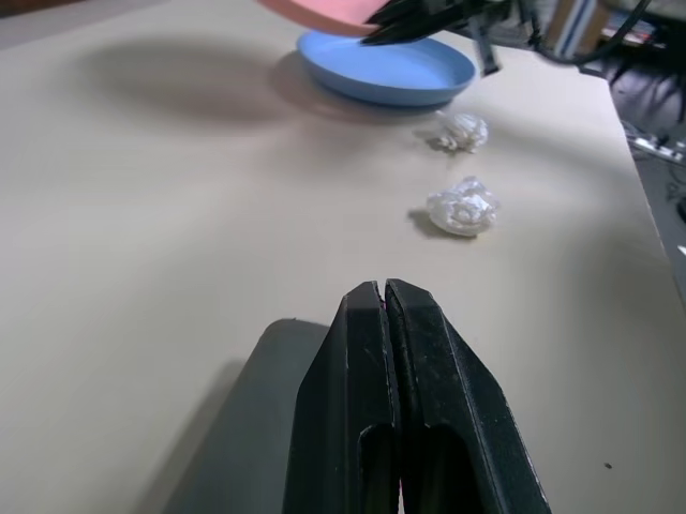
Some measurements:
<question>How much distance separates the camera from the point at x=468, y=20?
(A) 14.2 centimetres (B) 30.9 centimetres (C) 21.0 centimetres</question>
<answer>B</answer>
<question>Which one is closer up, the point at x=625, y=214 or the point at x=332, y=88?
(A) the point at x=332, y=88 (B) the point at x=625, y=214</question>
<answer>B</answer>
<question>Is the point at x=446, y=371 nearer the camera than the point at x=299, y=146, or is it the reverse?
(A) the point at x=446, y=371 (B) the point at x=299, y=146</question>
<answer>A</answer>
